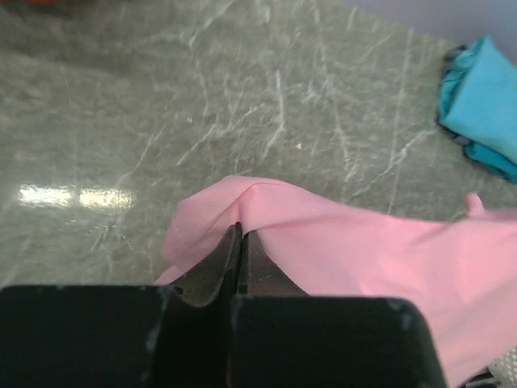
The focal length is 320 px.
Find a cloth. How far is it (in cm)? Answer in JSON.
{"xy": [478, 90], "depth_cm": 61.0}
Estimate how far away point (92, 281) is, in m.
0.37
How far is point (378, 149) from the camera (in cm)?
57.6
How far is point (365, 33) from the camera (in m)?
0.59
